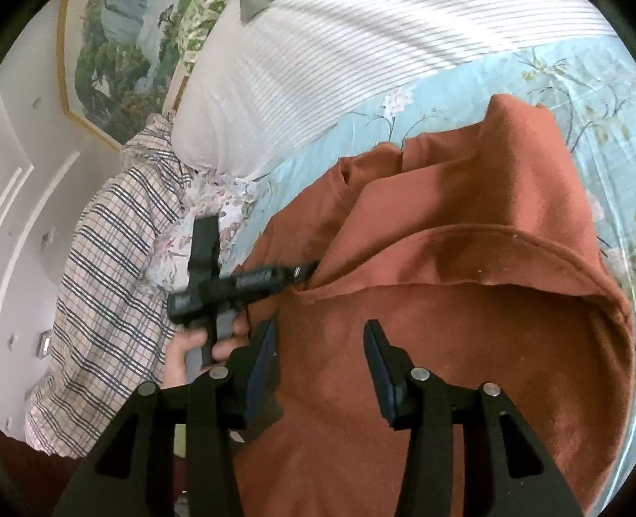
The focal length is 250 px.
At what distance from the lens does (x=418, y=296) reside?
0.667 feet

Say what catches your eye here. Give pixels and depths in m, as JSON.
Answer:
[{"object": "sweater", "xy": [443, 360], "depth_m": 0.155}, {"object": "plaid cloth", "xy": [105, 258], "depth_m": 0.513}, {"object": "light blue floral sheet", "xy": [463, 87], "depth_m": 0.240}, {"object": "white striped pillow", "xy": [300, 67], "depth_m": 0.346}]

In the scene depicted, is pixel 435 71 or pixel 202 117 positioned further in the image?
pixel 202 117

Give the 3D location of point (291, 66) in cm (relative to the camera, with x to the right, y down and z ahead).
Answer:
(-4.7, -34.0, 34.8)

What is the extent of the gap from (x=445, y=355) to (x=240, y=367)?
146mm

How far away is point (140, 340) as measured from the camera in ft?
1.735

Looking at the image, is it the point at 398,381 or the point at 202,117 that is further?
the point at 202,117

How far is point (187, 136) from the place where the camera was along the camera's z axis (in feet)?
1.938

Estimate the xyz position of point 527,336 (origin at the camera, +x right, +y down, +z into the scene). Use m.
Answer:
(0.134, 0.049, 0.113)

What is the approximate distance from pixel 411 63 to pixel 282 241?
370 mm

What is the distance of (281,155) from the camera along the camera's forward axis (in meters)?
0.566

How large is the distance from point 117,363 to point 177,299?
507 mm

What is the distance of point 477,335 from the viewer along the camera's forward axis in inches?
5.69

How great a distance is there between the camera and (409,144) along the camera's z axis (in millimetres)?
253

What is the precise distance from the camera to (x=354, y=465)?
146mm

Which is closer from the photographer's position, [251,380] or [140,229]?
[251,380]

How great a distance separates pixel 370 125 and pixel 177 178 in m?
0.661

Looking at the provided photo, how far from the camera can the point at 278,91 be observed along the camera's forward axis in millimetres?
403
